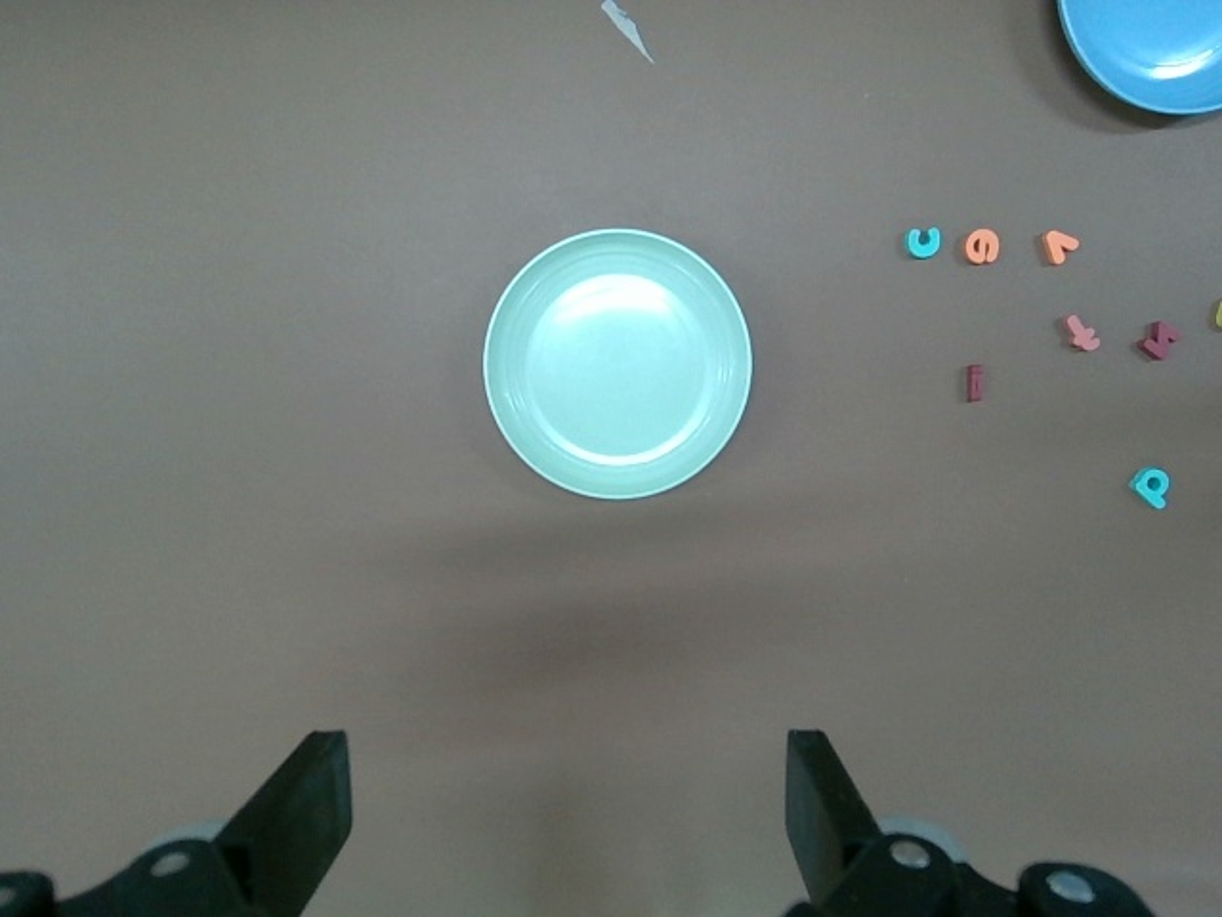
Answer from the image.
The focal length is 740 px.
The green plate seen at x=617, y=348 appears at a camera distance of 56 centimetres.
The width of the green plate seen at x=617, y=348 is 20 centimetres.
